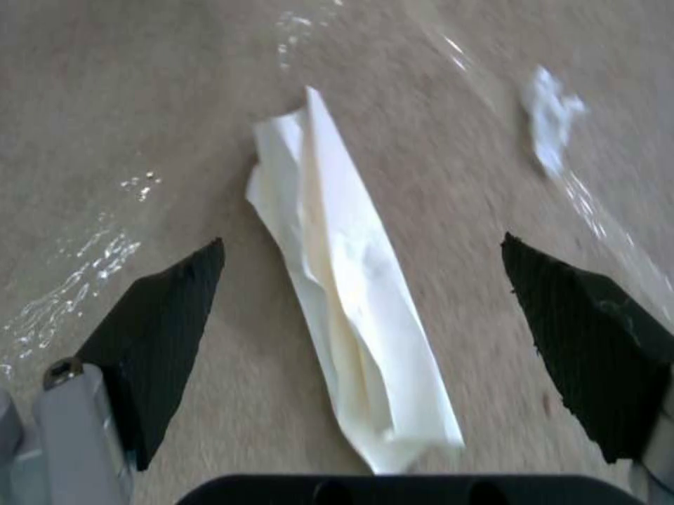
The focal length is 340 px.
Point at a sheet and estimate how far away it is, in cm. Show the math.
Pixel: (351, 301)
Endpoints: (299, 305), (399, 264)
Size in pixels = √((399 - 299)² + (305 - 264)²) = 108 px
Real size ≈ 8.3 cm
Depth = focal length · real size / size in pixels = 340 · 8.3 / 108 = 26.1 cm
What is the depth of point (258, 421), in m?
0.246
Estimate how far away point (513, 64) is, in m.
0.450
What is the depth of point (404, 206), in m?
0.335
